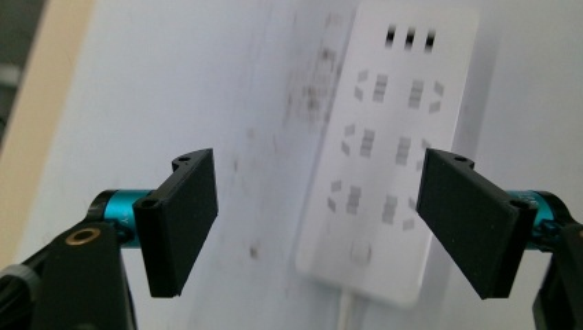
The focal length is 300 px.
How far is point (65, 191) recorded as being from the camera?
29.8 cm

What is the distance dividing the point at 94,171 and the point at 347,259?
257 mm

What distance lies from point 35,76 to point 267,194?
299 mm

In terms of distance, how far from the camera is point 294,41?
267 mm

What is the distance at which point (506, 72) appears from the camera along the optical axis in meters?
0.228

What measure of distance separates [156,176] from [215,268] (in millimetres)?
102

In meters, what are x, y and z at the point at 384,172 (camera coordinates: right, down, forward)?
(0.065, 0.005, 0.210)

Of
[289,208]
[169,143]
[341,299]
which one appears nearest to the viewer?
[341,299]

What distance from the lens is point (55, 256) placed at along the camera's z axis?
0.059 m

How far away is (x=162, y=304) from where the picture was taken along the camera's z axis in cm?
26.1

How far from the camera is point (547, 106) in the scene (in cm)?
22.0

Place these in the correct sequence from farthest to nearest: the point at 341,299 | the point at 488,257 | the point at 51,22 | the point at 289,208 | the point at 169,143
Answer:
the point at 51,22 → the point at 169,143 → the point at 289,208 → the point at 341,299 → the point at 488,257

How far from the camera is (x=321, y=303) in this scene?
0.234m

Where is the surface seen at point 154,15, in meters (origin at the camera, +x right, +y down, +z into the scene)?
(-0.140, -0.153, 0.303)

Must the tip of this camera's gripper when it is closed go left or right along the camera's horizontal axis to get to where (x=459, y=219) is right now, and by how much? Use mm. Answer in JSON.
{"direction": "right", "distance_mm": 41}

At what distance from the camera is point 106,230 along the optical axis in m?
0.068

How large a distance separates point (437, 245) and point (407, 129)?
9.0 cm

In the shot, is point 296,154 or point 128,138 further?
point 128,138

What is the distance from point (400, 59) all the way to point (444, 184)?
0.486ft

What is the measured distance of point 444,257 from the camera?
0.220 meters

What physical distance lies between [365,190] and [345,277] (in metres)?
0.061

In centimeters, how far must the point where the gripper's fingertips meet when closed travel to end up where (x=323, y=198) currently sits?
10.4

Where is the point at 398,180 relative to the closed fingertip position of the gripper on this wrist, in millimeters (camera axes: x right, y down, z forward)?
(64, 3, 94)

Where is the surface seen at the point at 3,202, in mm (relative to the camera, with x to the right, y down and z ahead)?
(-304, 40, 313)

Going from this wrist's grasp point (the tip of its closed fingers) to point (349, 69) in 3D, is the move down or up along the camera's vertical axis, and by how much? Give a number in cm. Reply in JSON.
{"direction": "up", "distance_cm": 7.9}

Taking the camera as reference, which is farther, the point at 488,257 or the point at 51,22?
the point at 51,22

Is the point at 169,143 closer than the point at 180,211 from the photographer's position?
No
